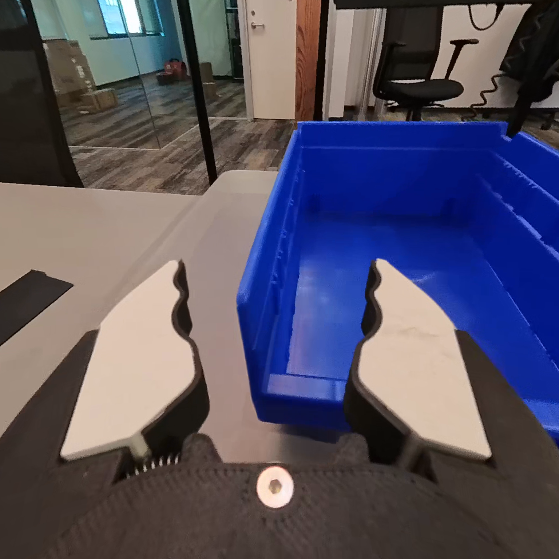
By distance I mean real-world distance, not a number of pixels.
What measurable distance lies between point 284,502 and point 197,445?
20mm

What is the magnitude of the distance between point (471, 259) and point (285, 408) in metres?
0.258

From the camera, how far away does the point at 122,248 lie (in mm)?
407

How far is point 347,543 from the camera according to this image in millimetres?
42

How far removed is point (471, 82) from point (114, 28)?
207.42 inches

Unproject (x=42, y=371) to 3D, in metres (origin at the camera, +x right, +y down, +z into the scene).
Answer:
(-0.212, 0.082, 0.260)

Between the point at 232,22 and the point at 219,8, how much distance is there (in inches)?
9.35

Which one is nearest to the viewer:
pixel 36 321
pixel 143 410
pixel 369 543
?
pixel 369 543

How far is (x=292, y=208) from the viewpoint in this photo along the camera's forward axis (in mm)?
243

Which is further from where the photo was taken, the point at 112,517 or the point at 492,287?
the point at 492,287

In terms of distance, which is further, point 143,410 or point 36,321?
point 36,321

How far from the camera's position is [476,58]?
3371 mm

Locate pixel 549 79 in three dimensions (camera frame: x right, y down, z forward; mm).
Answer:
(2786, -2056, 3078)

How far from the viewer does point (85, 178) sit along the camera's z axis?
2.362 m

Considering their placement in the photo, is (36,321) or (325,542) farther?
(36,321)

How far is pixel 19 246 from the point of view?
413 millimetres

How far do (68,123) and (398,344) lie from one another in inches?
196.30

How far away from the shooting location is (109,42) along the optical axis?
4765 mm

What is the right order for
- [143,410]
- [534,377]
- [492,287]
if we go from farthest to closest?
[492,287] > [534,377] > [143,410]

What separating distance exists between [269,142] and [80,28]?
4310 mm

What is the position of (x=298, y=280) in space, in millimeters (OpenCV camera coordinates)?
(18, 1, 279)

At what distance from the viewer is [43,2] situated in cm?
440.4

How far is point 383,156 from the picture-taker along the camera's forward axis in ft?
1.085
